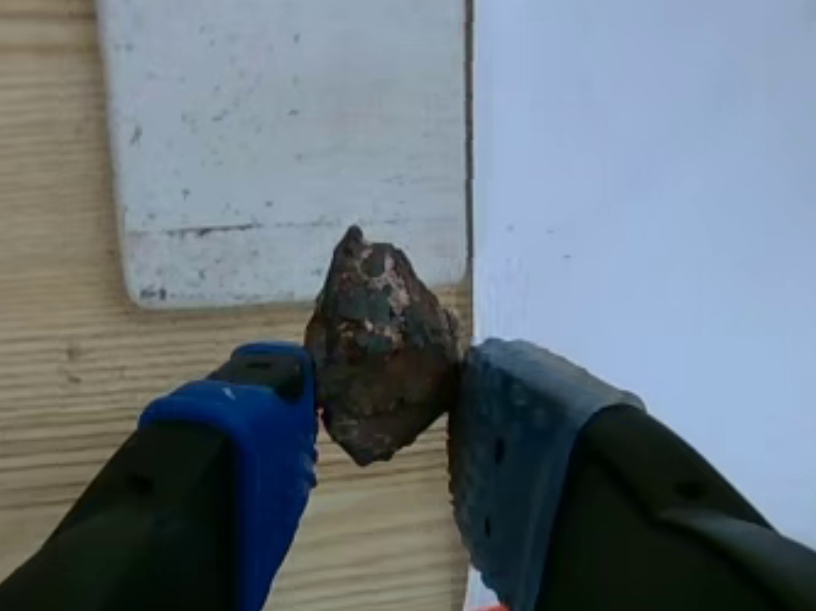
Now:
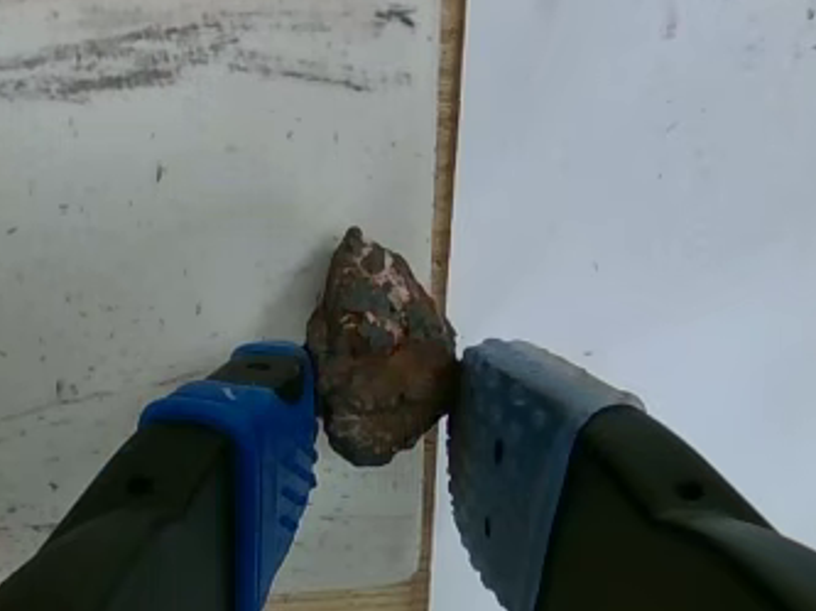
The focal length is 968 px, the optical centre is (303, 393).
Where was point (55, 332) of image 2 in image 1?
[191, 59]
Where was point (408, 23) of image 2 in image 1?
out of view
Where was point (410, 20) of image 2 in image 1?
out of view
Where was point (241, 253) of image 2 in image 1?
out of view
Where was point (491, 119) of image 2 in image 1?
out of view
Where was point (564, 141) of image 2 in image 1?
out of view
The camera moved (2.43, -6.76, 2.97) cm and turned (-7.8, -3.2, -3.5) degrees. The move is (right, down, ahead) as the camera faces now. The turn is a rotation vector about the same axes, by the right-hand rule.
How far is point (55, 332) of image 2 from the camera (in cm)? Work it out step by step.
In image 1: (191, 59)
Lens distortion: small
With the camera's turn undone = (191, 59) rotated by (7.8, 3.2, 3.5) degrees = (266, -100)
Disparity in y = -100 - 332 = -432 px
Pixels from centre = -100 - 393 = -493 px
Depth = (focal length * move down - pixels from centre * move ahead) / disparity = (968 * (-6.76) - (-493) * 2.97) / (-432) = (-6543.68 - (-1464.21)) / (-432) = -5079.47 / (-432) = 11.8 cm
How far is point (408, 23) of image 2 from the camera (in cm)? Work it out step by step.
In image 1: out of view, so can't triangulate
Depth by eye ~ 10.3 cm
